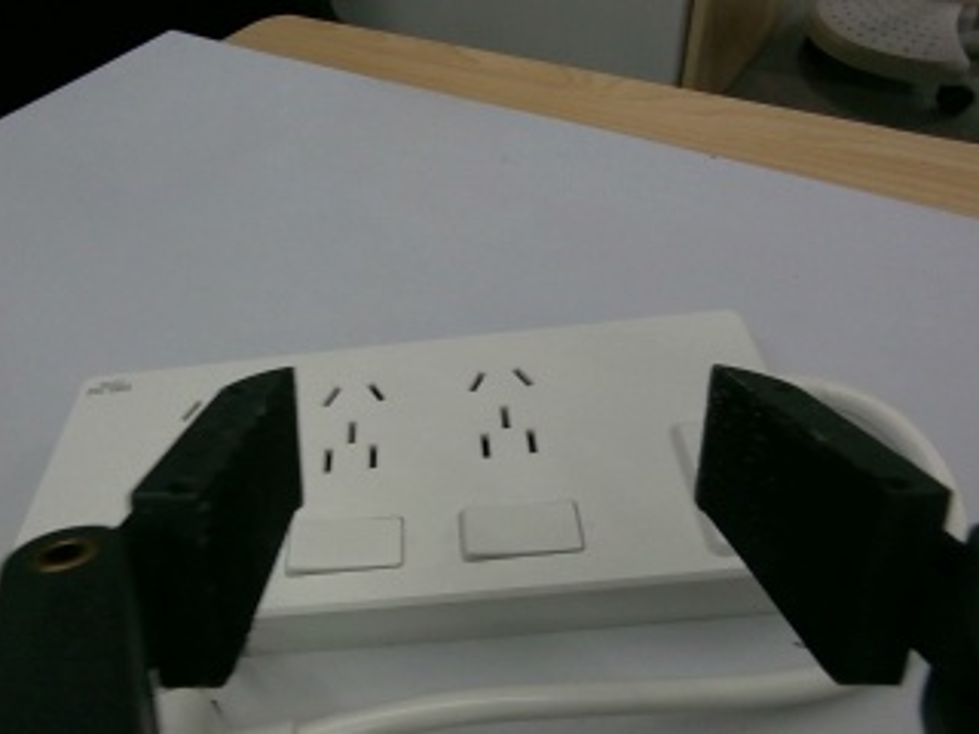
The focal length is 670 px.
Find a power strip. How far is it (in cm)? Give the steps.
Location: (439, 460)
Edges: (380, 345), (405, 641)
Size in the image = √((405 - 380)² + (641 - 345)²) = 297 px
Actual size ≈ 8.8 cm
Distance from the camera = focal length · actual size / size in the image = 670 · 8.8 / 297 = 19.9 cm
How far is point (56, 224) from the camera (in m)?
0.33
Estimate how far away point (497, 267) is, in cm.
26.9
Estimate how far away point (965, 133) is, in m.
1.31
